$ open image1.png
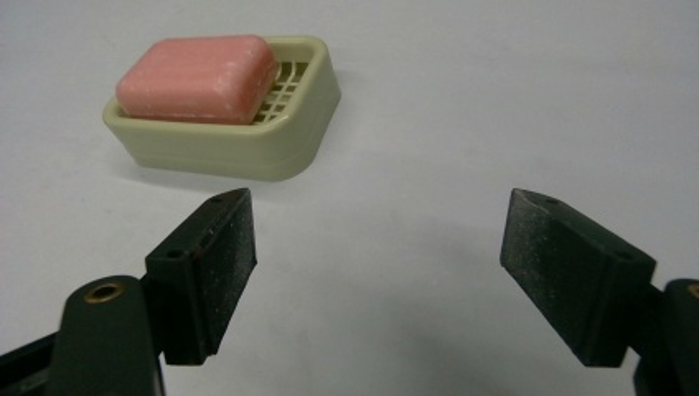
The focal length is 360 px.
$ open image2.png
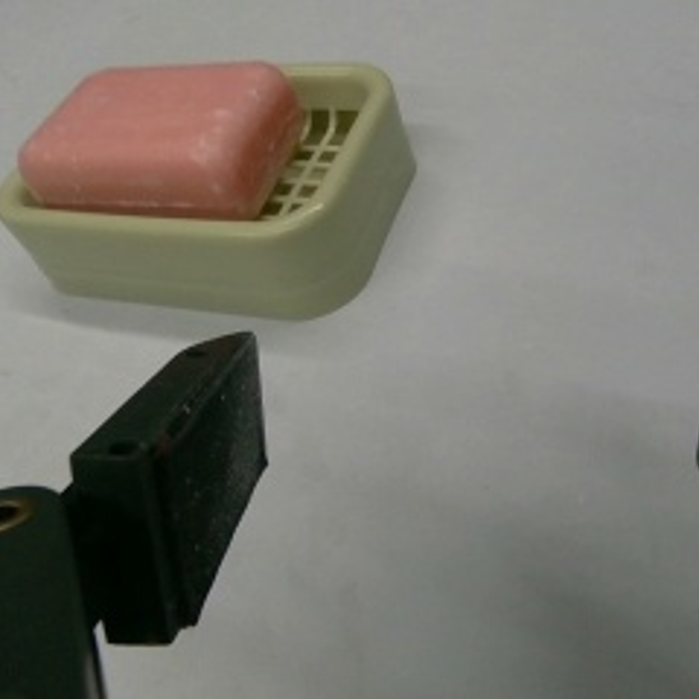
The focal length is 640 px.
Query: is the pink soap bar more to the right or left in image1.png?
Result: left
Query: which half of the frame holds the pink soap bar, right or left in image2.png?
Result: left
